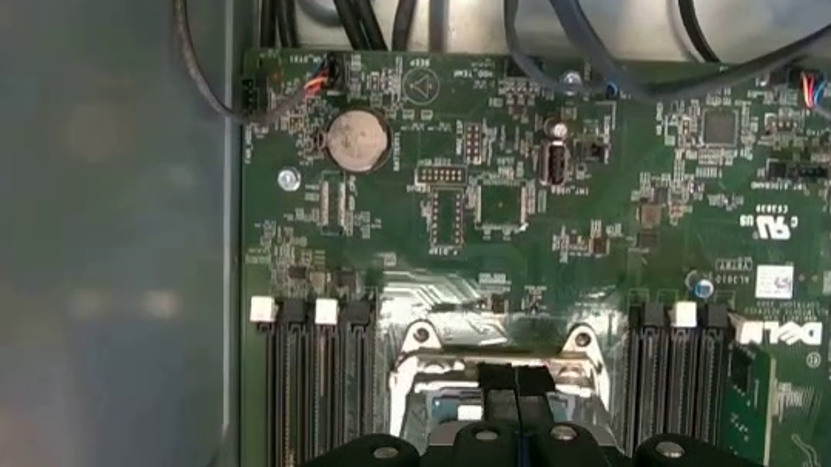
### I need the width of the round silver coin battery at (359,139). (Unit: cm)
2.1 centimeters

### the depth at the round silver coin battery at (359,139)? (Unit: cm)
20.3 centimeters

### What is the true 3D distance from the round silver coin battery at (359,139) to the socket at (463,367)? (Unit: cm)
8.5 centimeters

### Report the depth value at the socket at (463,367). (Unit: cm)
20.7 centimeters

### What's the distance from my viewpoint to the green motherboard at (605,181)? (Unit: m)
0.211 meters

